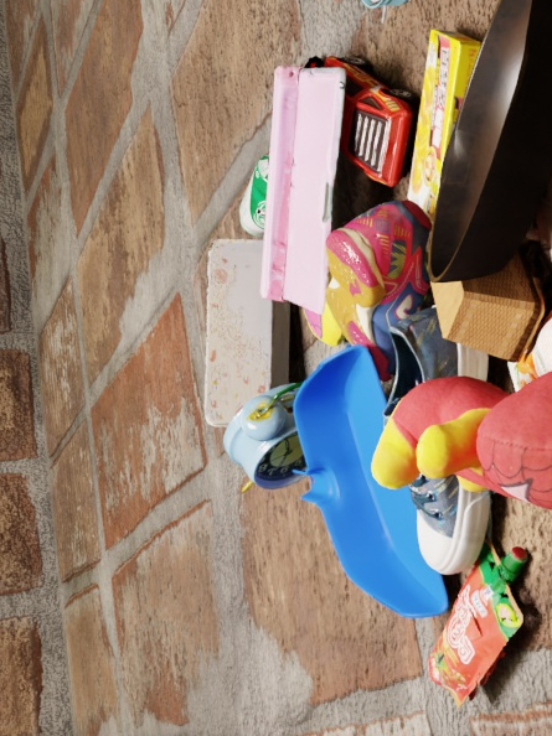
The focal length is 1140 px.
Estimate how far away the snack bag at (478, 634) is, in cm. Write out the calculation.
Edges: (520, 547), (451, 695)
Real size ~ 13.5 cm
Size in the image = sqrt((520 - 451)**2 + (695 - 547)**2) = 163 px
Distance from the camera = focal length * real size / size in the image = 1140 * 13.5 / 163 = 94.4 cm
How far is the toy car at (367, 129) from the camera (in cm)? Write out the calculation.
Edges: (360, 66), (389, 187)
Real size ~ 11.9 cm
Size in the image = sqrt((389 - 360)**2 + (187 - 66)**2) = 124 px
Distance from the camera = focal length * real size / size in the image = 1140 * 11.9 / 124 = 109.4 cm
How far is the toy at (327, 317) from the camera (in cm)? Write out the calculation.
Edges: (329, 278), (337, 345)
Real size ~ 7.0 cm
Size in the image = sqrt((337 - 329)**2 + (345 - 278)**2) = 67 px
Distance from the camera = focal length * real size / size in the image = 1140 * 7.0 / 67 = 119.1 cm
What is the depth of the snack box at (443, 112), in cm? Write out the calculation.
Edges: (457, 33), (411, 202)
Real size ~ 14.8 cm
Size in the image = sqrt((457 - 411)**2 + (202 - 33)**2) = 175 px
Distance from the camera = focal length * real size / size in the image = 1140 * 14.8 / 175 = 96.4 cm
